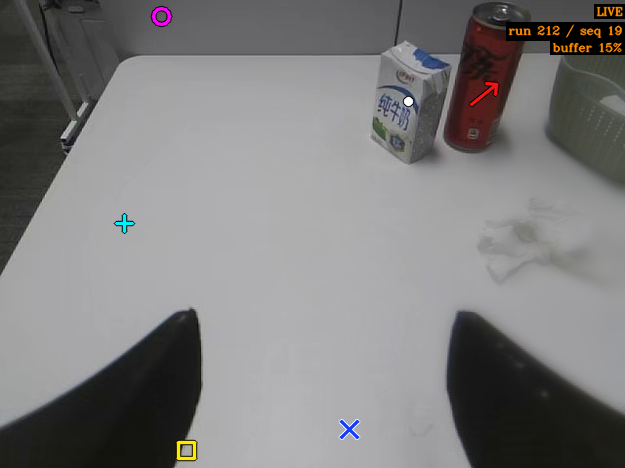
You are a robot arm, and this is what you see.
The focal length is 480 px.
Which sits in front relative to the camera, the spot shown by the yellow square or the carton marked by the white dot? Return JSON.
{"answer": "spot shown by the yellow square"}
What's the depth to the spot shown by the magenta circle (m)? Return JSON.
{"answer_m": 0.639}
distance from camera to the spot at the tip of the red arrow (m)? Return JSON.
{"answer_m": 0.470}
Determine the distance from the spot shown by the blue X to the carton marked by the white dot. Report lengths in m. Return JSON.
{"answer_m": 0.311}
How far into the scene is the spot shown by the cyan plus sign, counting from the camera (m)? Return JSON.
{"answer_m": 0.458}
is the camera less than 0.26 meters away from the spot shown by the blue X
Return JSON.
{"answer": false}
